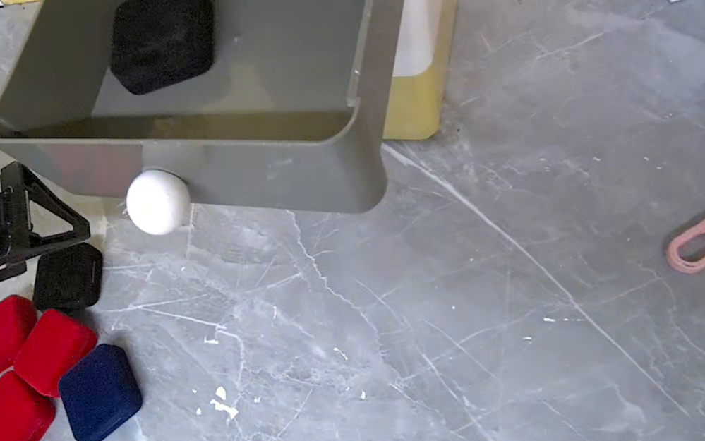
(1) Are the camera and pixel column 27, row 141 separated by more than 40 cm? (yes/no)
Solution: No.
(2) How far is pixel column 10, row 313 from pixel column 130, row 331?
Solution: 12 cm.
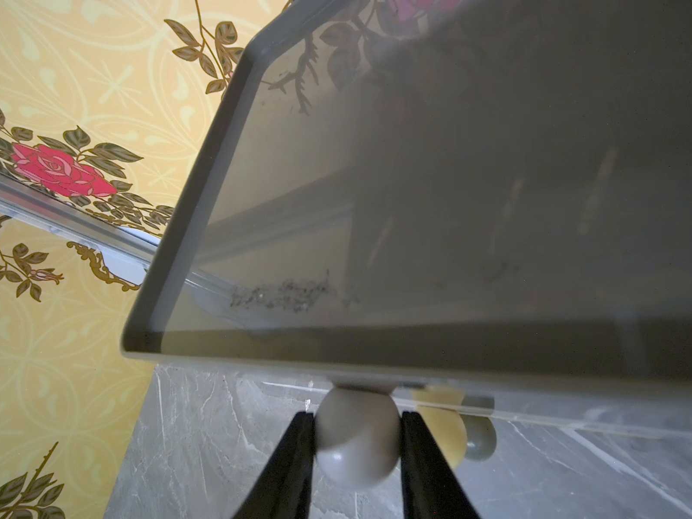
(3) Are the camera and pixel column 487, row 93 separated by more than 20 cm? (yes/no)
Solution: No.
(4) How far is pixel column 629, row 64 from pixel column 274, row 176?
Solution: 11 cm.
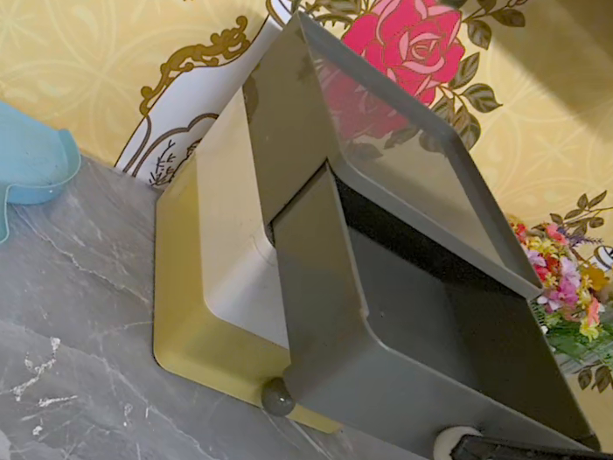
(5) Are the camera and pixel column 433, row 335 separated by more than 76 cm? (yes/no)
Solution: No.
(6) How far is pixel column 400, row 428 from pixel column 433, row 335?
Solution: 14 cm.
